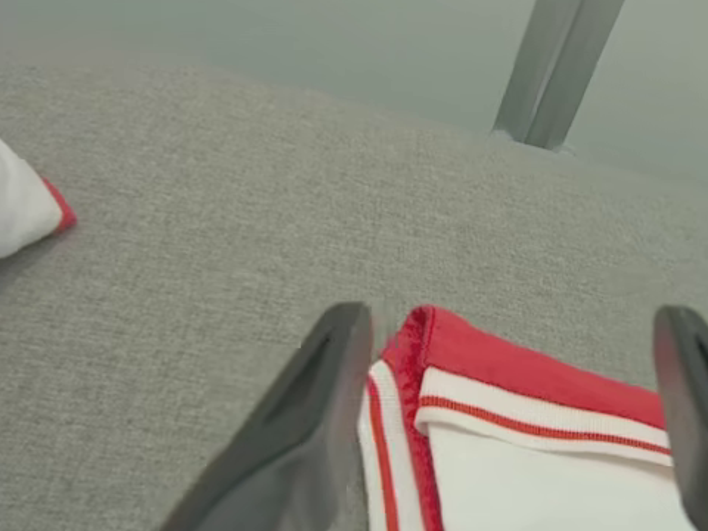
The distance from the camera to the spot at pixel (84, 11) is 687 millimeters.
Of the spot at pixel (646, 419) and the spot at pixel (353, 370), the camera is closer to the spot at pixel (353, 370).
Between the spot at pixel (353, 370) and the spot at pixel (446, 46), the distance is 624 millimeters.
